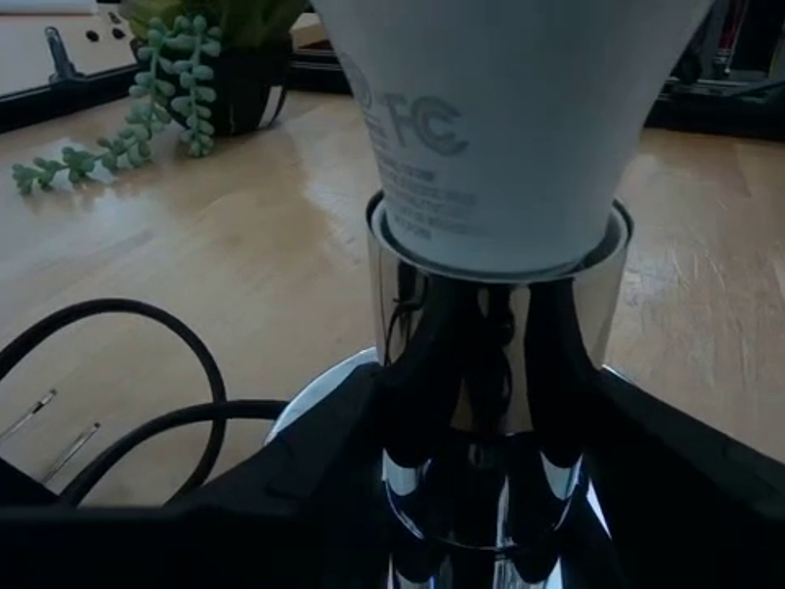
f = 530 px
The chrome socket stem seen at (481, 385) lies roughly 3 cm from the fingertips.
